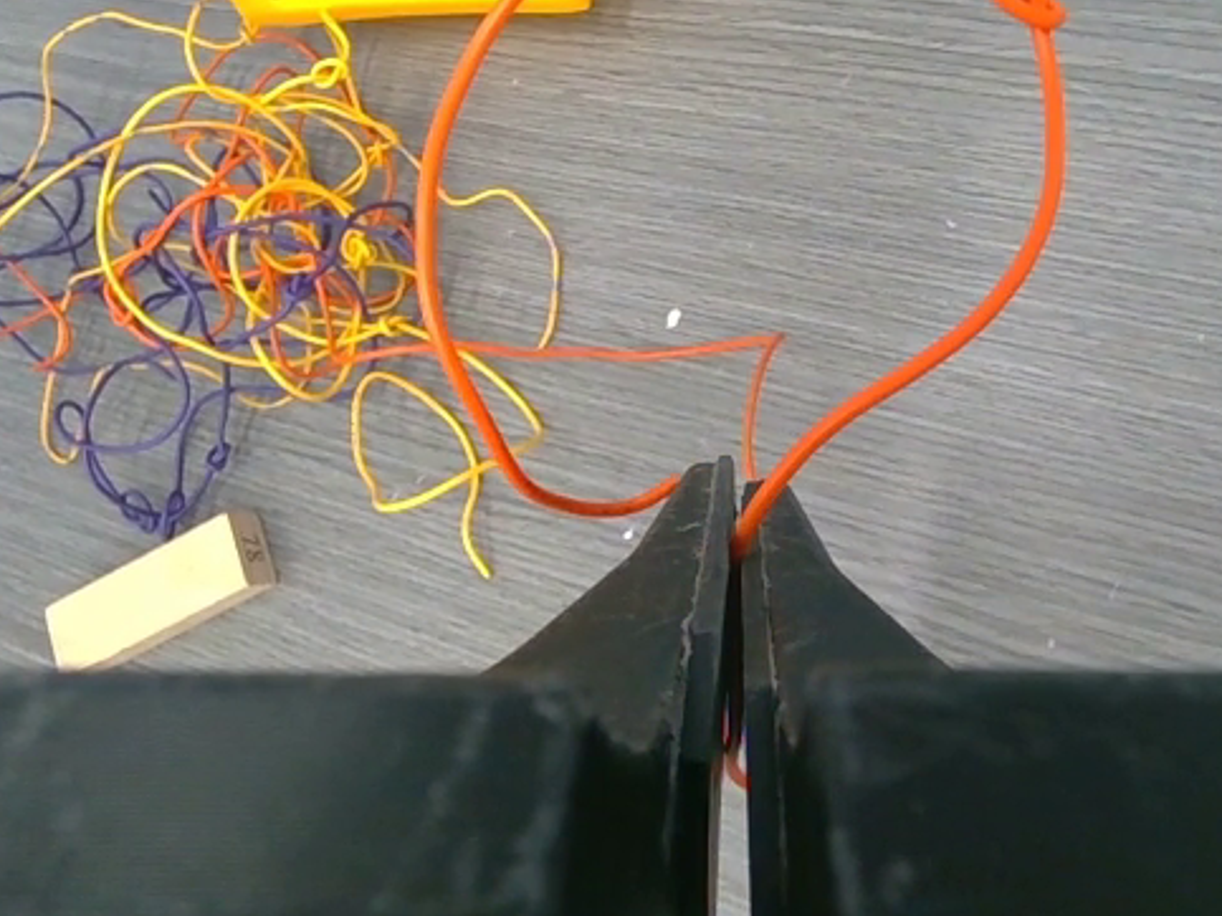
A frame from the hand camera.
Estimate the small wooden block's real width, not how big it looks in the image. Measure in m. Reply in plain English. I'd say 0.027m.
